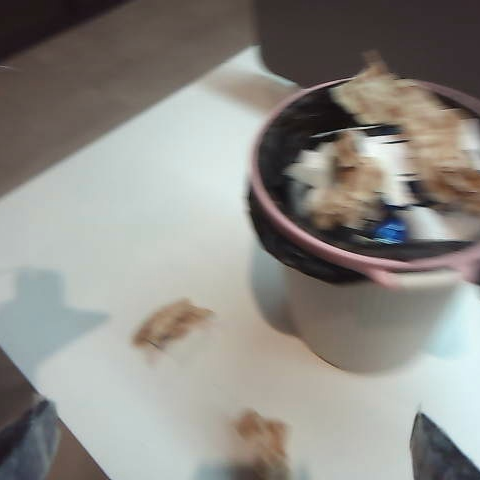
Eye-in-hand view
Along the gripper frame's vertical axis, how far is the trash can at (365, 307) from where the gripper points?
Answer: 17.9 cm down.
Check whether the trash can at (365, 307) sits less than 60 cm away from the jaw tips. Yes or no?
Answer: Yes.
